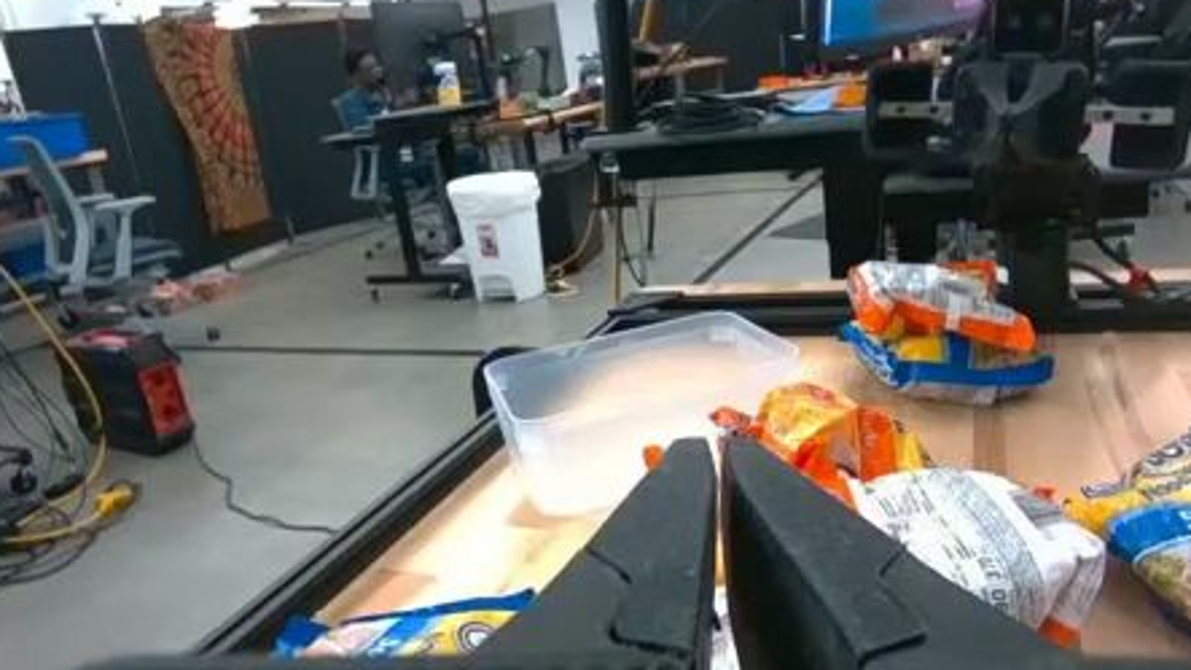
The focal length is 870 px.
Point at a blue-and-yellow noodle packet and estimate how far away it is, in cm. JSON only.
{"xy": [942, 367], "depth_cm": 57.2}
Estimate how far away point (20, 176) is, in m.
3.901
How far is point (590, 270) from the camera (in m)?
4.754
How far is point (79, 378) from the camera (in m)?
3.065
